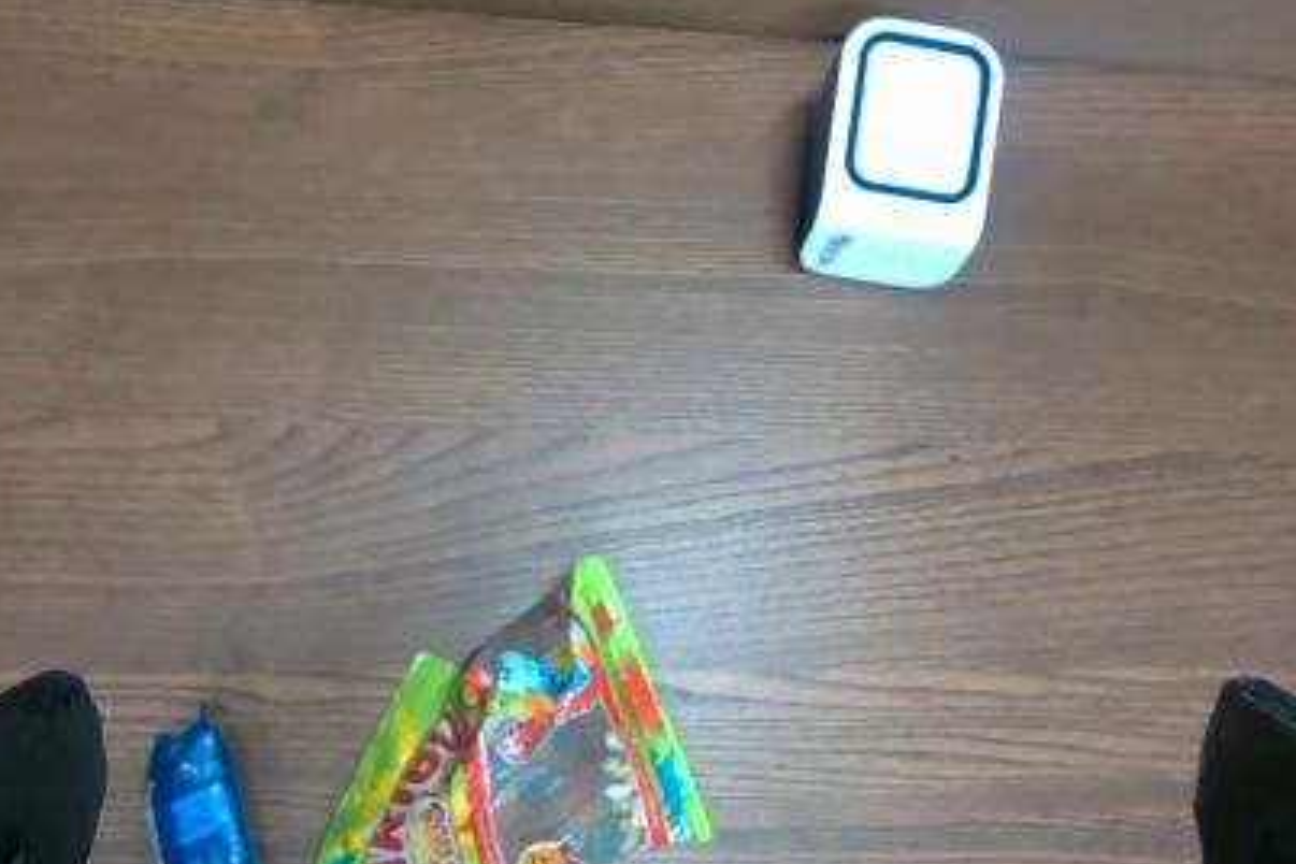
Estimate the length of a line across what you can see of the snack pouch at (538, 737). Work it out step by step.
Physical size ≈ 14.9 cm
Edge pixels: (339, 809), (655, 696)
Size in pixels = √((655 - 339)² + (809 - 696)²) = 336 px
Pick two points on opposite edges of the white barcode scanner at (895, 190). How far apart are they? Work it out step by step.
Physical size ≈ 13.8 cm
Edge pixels: (883, 281), (920, 22)
Size in pixels = √((920 - 883)² + (281 - 22)²) = 262 px
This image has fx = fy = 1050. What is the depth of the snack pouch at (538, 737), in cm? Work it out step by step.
Distance from the camera = focal length · physical size / size in pixels = 1050 · 14.9 / 336 = 46.6 cm
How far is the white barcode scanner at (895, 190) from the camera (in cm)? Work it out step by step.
Distance from the camera = focal length · physical size / size in pixels = 1050 · 13.8 / 262 = 55.3 cm
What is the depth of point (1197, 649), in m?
0.560
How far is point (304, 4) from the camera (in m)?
0.607
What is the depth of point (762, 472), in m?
0.557
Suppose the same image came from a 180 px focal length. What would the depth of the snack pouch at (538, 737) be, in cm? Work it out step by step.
Distance from the camera = focal length · physical size / size in pixels = 180 · 14.9 / 336 = 8.0 cm
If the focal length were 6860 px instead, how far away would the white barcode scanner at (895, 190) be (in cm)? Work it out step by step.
Distance from the camera = focal length · physical size / size in pixels = 6860 · 13.8 / 262 = 361.3 cm
